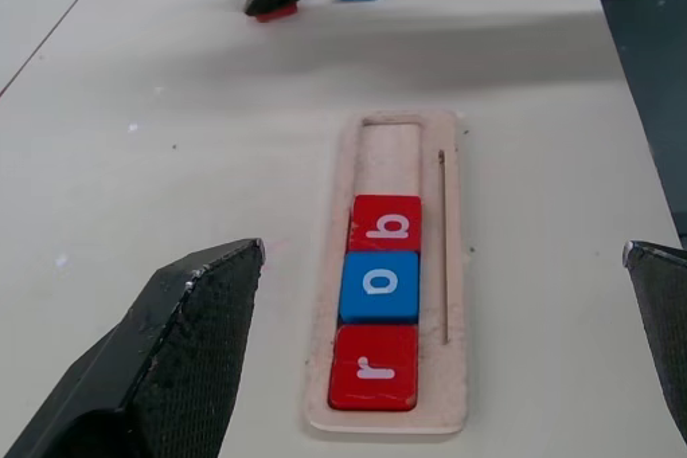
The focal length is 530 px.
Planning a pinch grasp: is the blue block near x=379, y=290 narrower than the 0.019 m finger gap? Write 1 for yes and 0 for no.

0

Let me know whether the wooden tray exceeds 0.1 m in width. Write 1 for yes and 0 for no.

0

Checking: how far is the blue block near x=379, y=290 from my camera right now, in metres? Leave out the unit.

0.210

